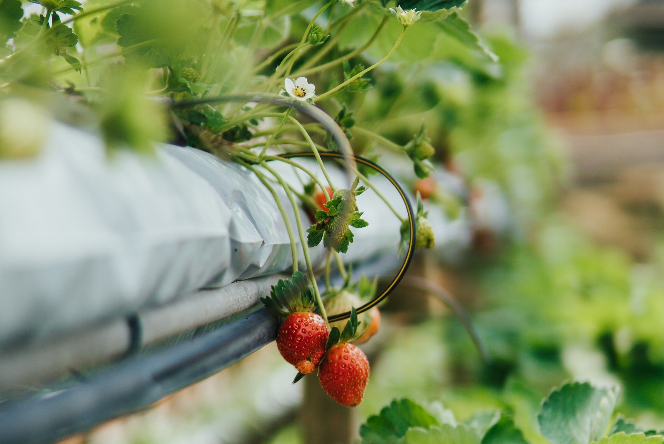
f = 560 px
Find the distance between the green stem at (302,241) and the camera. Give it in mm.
About 295 mm
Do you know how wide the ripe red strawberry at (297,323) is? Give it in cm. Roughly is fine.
About 2 cm
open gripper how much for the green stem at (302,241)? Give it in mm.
About 2 mm
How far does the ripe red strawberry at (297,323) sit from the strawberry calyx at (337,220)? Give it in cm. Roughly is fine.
About 6 cm
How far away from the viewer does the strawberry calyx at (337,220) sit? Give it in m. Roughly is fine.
About 0.28 m
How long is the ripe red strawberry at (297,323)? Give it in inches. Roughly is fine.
About 2 in
